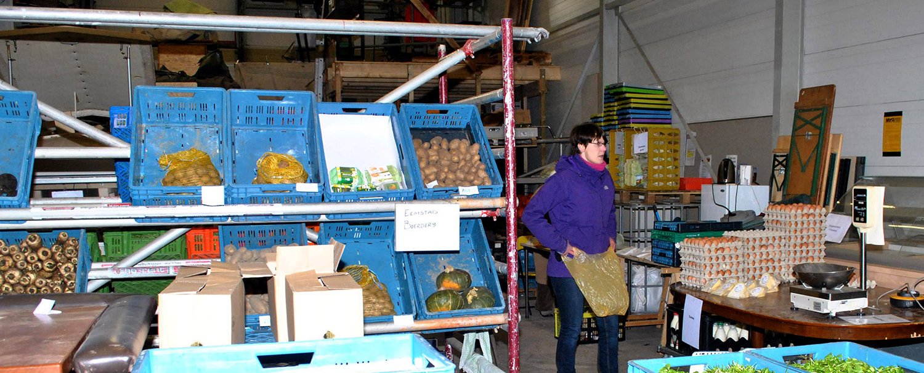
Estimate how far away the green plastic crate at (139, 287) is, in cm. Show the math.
Edge pixels: (112, 283), (171, 281)
True size ≈ 33.7 cm
Apparent size = √((171 − 112)² + (283 − 281)²) = 59 px
Focal length ≈ 690 px
Distance = focal length × true size / apparent size = 690 × 33.7 / 59 = 394.1 cm
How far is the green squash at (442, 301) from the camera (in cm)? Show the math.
Edge pixels: (425, 303), (464, 299)
True size ≈ 19.3 cm
Apparent size = √((464 − 425)² + (303 − 299)²) = 39 px
Distance = focal length × true size / apparent size = 690 × 19.3 / 39 = 341.5 cm
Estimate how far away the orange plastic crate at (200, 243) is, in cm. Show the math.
Edge pixels: (185, 242), (219, 242)
True size ≈ 19.4 cm
Apparent size = 219 − 185 = 34 px
Distance = focal length × true size / apparent size = 690 × 19.4 / 34 = 393.7 cm
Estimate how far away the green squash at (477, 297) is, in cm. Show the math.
Edge pixels: (463, 297), (495, 297)
True size ≈ 15.7 cm
Apparent size = 495 − 463 = 32 px
Distance = focal length × true size / apparent size = 690 × 15.7 / 32 = 338.5 cm
